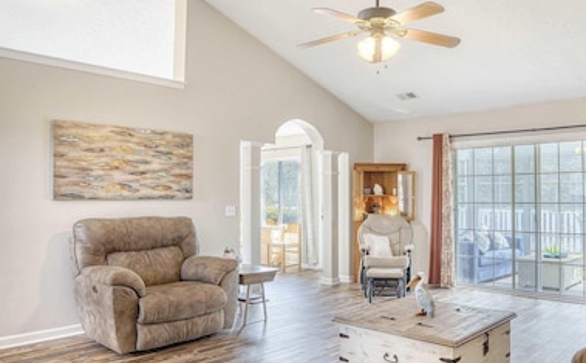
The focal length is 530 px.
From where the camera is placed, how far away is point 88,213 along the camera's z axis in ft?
16.8

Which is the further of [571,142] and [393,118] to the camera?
[393,118]

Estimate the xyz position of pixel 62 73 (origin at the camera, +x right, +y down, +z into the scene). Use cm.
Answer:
(-210, -100, 496)

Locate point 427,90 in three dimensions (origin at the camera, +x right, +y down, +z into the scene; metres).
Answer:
(1.75, -1.18, 6.69)

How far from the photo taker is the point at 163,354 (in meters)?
4.41

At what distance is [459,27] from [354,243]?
367 cm

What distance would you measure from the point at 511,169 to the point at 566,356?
10.5 feet

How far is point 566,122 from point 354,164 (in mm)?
2936

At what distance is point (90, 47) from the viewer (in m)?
7.47

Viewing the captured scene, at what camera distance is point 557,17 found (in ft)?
15.2

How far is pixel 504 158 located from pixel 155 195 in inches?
177

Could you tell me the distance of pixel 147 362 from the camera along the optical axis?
4235 millimetres

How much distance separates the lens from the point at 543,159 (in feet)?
21.5

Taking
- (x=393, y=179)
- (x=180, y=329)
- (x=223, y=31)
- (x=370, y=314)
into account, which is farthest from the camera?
(x=393, y=179)

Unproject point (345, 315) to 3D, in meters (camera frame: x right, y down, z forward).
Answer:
(0.37, 0.94, 3.72)

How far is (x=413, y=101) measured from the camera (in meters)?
7.11

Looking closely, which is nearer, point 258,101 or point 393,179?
point 258,101

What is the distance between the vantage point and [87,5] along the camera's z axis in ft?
20.5

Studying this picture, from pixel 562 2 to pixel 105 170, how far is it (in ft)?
14.6

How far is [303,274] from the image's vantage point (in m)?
8.47

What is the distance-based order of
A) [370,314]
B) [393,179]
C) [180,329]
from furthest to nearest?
[393,179] → [180,329] → [370,314]

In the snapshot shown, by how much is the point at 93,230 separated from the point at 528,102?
5244mm
